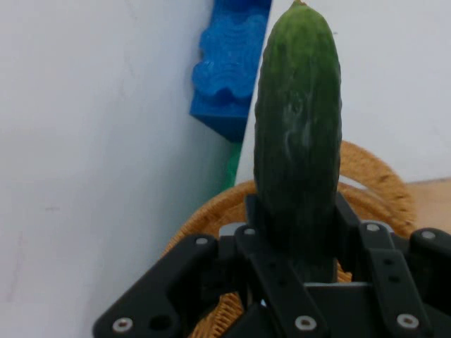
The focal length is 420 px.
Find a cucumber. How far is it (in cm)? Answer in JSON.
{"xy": [298, 105], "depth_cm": 14.8}
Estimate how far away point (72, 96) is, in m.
0.510
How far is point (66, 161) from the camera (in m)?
0.516
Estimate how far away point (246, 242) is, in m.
0.138
